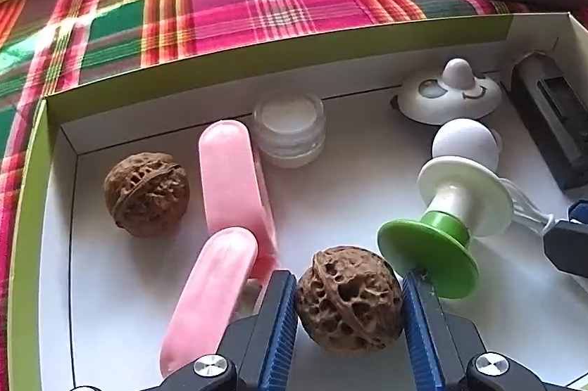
<question>Looking at the walnut at pixel x=349, y=298, how wide is it?</question>
<answer>0.027 m</answer>
<question>Determine the distance from the pink clip at pixel x=240, y=251 to the green-rimmed box at pixel x=91, y=302.</question>
<answer>0.061 m</answer>
